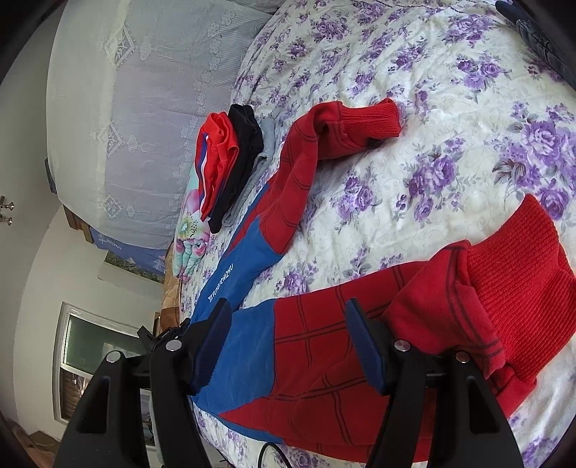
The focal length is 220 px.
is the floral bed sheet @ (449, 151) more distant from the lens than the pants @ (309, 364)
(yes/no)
No.
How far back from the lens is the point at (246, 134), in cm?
38.1
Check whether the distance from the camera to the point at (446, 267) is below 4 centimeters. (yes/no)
No.
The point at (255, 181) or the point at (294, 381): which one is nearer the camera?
point at (294, 381)
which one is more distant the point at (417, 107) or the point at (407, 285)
point at (417, 107)
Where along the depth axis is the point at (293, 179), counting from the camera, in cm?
21.1
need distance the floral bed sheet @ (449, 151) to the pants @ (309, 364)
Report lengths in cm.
19.0
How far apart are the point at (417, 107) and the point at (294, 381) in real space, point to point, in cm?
25.5
